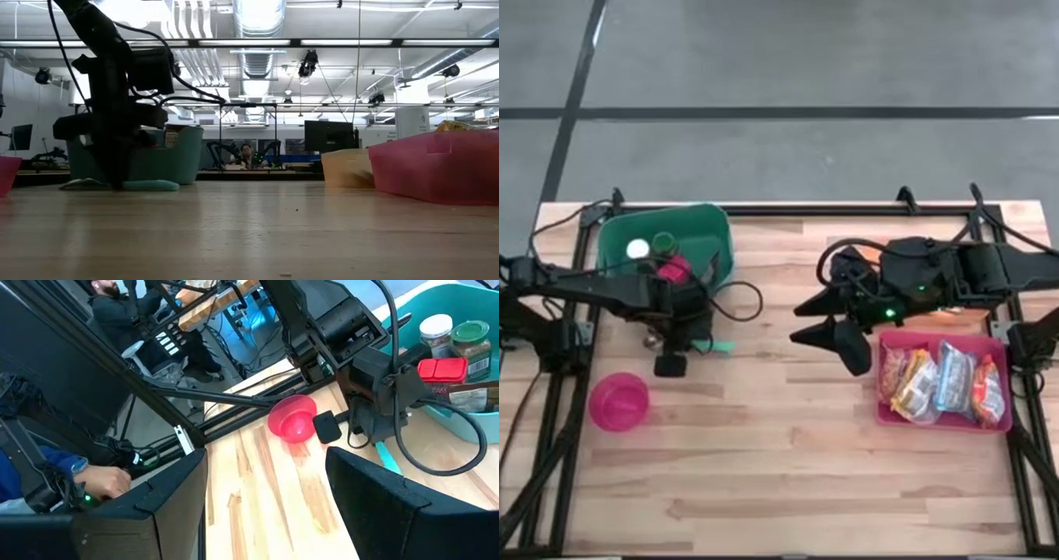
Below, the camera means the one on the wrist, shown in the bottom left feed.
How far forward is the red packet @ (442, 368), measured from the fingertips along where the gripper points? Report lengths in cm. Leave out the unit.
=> 31.9
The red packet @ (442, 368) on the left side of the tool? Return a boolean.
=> false
